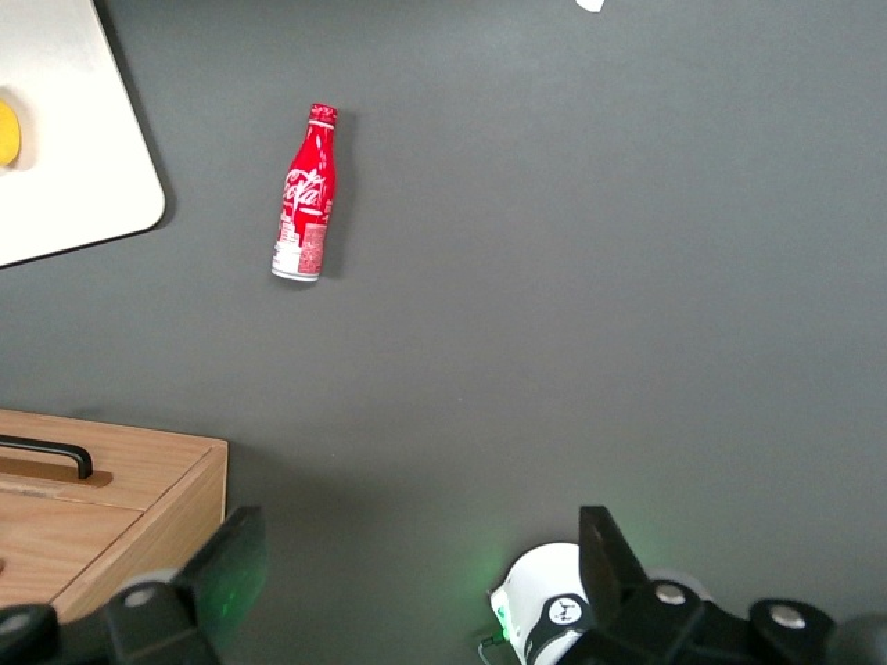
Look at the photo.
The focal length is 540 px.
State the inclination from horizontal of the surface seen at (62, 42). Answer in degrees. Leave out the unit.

5

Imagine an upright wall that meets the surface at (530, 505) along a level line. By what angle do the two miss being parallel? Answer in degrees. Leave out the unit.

90

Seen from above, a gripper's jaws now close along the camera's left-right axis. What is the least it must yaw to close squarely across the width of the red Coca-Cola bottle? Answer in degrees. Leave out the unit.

15

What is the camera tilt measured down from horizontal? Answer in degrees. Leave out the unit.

77

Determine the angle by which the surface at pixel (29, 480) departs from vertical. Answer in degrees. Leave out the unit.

0

